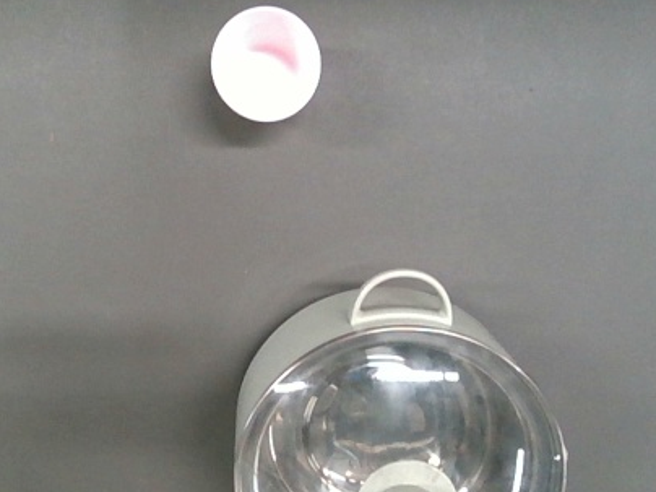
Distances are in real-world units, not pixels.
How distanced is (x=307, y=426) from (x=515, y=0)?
39.3cm

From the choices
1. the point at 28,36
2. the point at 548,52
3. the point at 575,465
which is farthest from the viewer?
the point at 575,465

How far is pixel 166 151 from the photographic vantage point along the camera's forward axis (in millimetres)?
533

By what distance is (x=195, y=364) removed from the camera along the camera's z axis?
1.843ft

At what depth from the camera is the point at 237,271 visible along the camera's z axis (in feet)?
1.815

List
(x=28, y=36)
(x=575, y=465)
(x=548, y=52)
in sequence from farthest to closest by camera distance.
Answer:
1. (x=575, y=465)
2. (x=548, y=52)
3. (x=28, y=36)

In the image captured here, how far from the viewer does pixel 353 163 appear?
55.0 centimetres

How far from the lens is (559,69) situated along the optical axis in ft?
1.821

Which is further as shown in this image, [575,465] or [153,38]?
[575,465]

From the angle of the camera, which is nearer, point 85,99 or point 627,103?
point 85,99

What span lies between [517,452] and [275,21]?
1.243 feet

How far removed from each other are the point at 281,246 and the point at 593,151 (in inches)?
10.92

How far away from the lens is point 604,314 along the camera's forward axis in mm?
590

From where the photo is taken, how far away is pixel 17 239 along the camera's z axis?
530 millimetres

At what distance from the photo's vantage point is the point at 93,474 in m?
0.568

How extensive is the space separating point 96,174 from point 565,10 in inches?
16.21

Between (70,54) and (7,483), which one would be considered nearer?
(70,54)

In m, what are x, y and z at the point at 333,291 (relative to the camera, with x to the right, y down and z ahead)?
(0.004, 0.041, 0.565)

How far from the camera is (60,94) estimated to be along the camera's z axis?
518 mm

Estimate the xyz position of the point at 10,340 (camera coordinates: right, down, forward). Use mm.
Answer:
(-290, 85, 542)

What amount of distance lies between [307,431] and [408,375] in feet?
0.328

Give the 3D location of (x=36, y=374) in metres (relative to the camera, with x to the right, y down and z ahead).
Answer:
(-0.269, 0.118, 0.548)

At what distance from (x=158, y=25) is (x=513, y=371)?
0.387m
